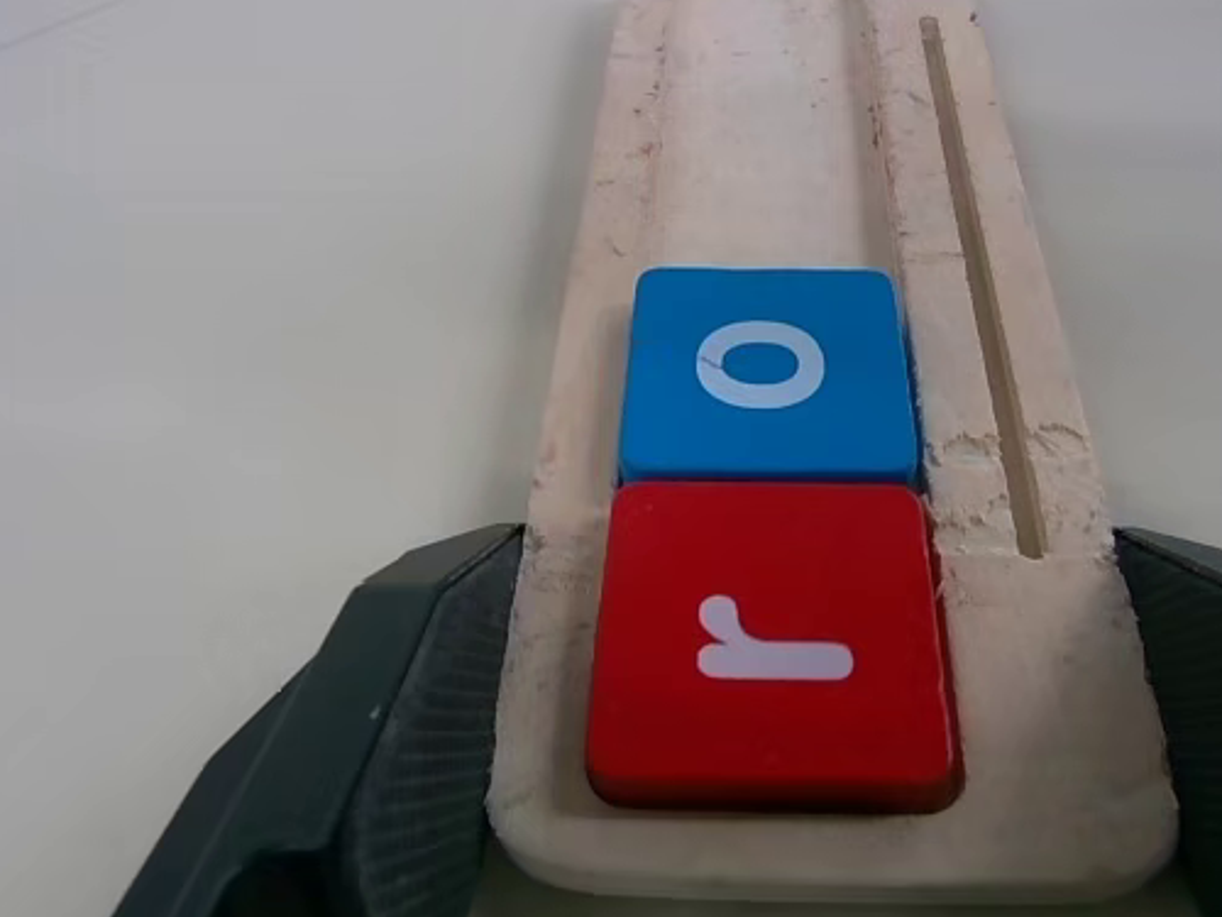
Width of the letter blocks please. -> around 3.1 cm
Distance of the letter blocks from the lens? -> around 9.5 cm
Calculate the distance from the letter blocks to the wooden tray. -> around 3.3 cm
